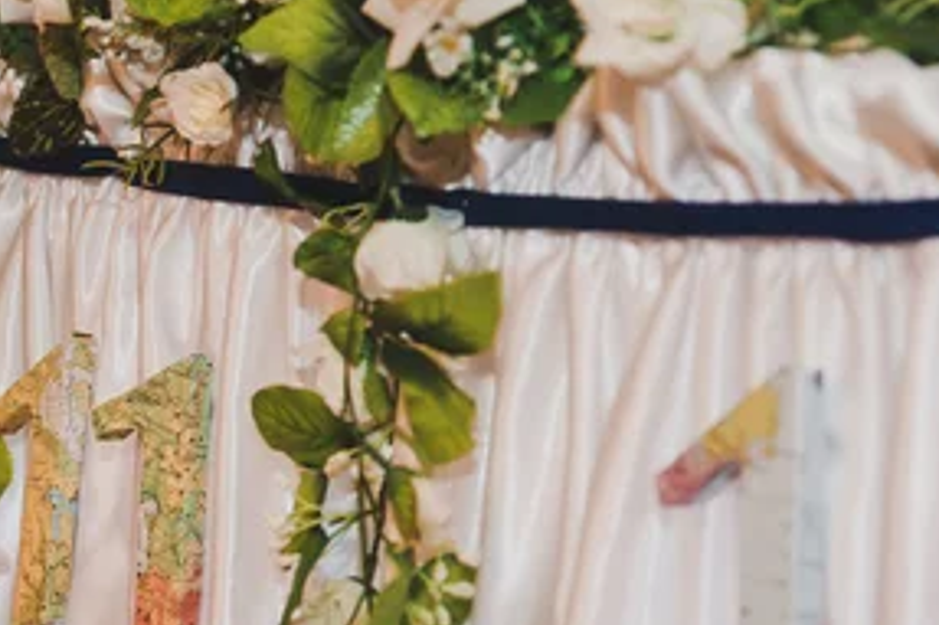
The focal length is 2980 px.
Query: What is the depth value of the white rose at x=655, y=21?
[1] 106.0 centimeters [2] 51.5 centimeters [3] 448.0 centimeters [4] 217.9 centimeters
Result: [1] 106.0 centimeters
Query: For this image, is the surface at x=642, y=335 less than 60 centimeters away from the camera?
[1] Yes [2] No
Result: [2] No
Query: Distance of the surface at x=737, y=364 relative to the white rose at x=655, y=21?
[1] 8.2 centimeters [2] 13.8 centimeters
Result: [2] 13.8 centimeters
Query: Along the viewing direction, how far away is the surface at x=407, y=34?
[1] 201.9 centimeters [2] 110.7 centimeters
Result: [2] 110.7 centimeters
